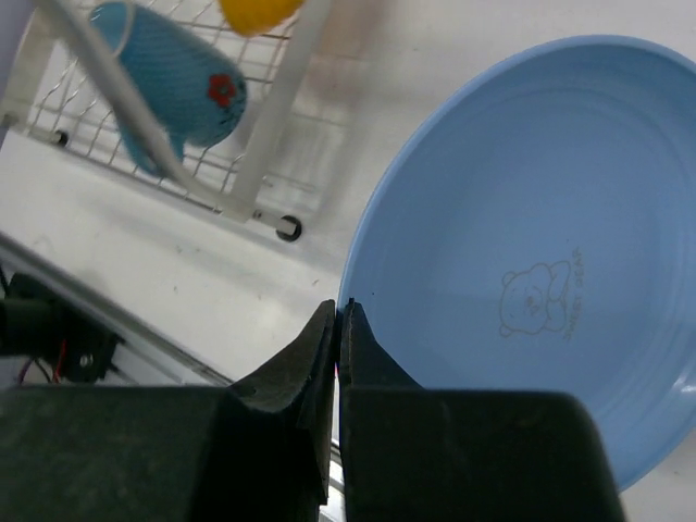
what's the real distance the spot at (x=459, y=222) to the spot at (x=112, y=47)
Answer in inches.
10.3 inches
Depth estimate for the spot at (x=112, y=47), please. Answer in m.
0.278 metres
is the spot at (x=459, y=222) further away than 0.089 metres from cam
Yes
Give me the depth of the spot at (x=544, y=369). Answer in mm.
192 millimetres
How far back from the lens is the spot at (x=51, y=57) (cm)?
50.9 centimetres
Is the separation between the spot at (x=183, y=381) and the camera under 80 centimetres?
Yes
